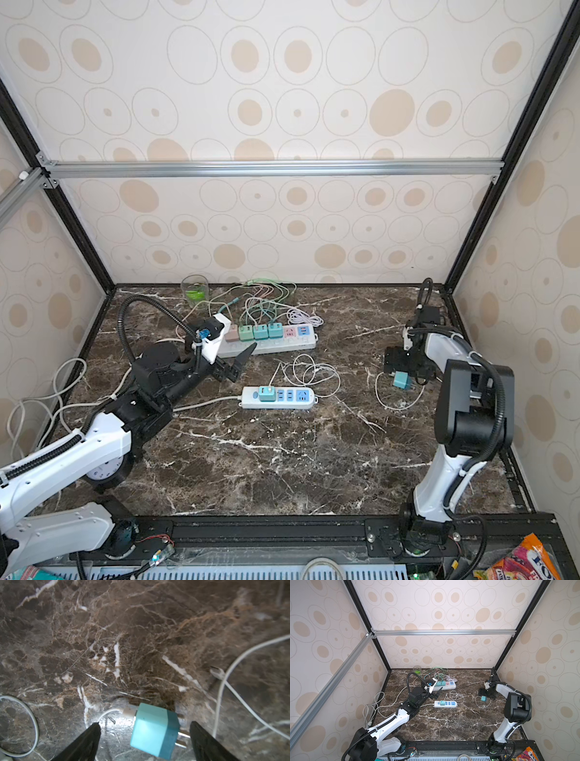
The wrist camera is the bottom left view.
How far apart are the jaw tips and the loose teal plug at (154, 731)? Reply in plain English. The gap between the jaw tips and the loose teal plug at (154, 731) is about 14 millimetres.
